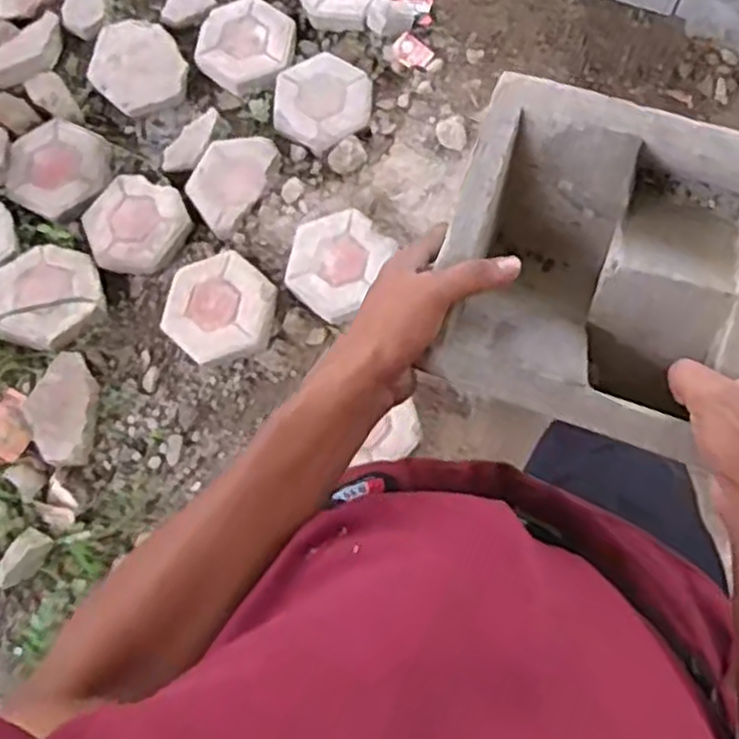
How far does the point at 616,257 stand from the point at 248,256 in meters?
1.148

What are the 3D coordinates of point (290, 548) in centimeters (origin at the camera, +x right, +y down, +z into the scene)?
(-4.3, 9.7, 46.1)

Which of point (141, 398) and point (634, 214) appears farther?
point (141, 398)

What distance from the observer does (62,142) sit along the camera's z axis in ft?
5.167

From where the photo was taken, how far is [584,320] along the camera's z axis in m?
0.495

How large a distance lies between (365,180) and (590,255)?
1091 millimetres

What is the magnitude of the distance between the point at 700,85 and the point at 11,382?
1504mm

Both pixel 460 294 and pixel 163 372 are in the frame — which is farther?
pixel 163 372

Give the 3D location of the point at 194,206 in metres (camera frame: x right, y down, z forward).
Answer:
(-0.349, -0.337, 1.543)

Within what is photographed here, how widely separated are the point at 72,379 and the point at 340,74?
2.592ft

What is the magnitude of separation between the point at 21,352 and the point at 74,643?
1.196m

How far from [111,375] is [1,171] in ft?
1.609

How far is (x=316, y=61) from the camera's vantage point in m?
1.559

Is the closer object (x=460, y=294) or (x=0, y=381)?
(x=460, y=294)

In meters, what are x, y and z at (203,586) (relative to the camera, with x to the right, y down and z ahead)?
(-0.089, 0.113, 0.449)

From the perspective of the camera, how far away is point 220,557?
453 mm

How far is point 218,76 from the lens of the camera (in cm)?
160.5

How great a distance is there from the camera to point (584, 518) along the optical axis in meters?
0.525

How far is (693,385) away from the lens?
0.437m

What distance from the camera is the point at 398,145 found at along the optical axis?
5.090 ft

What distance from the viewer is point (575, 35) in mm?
1560
